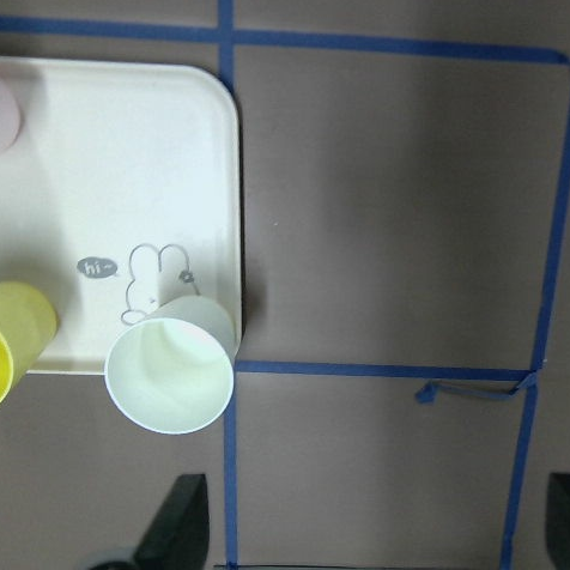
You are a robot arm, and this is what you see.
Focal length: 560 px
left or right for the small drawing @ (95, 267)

left

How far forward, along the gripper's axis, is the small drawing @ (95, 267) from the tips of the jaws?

24.5 cm

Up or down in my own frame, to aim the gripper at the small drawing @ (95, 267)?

up

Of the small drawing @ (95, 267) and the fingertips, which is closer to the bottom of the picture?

the fingertips

